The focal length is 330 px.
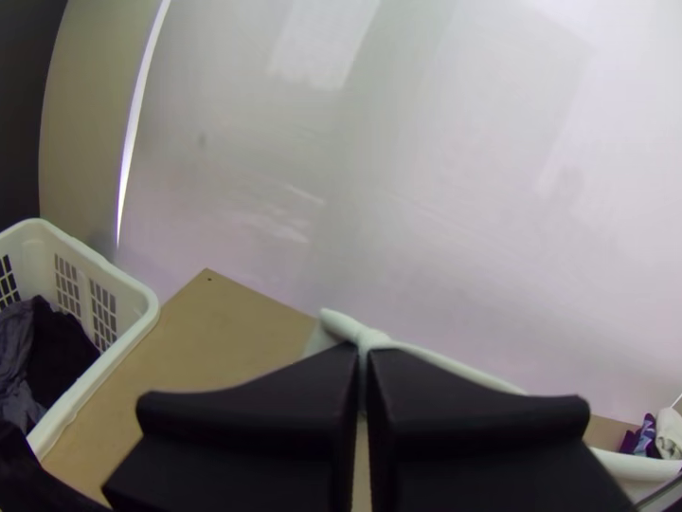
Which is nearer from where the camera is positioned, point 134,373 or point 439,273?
point 134,373

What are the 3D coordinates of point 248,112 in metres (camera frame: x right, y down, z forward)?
(-0.179, -0.273, 0.565)

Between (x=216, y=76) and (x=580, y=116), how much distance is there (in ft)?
2.294

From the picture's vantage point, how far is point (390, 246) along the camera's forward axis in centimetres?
61.0

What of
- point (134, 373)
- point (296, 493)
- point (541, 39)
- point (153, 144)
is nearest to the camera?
point (296, 493)

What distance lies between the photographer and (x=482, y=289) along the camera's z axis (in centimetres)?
60.4

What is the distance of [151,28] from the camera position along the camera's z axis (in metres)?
0.527

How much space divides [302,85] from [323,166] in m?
0.156

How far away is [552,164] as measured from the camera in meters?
0.486

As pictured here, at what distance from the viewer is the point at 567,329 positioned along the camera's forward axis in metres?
0.594

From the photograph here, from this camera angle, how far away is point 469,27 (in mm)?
430

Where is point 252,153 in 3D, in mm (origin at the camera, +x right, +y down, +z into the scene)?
(-172, -198, 594)

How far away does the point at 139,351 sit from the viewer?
34.9cm

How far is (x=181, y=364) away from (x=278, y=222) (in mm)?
348

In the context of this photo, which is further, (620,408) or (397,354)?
(620,408)

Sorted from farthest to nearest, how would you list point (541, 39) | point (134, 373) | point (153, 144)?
point (153, 144) → point (541, 39) → point (134, 373)

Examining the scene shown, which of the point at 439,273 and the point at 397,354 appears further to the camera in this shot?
the point at 439,273

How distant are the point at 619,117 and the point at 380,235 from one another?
545 mm

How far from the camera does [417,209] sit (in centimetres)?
57.4

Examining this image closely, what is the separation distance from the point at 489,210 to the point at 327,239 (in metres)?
0.310

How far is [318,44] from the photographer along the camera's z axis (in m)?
0.493

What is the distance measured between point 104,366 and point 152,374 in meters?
0.064

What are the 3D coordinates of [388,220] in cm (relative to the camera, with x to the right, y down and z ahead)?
(8.7, -6.5, 59.1)
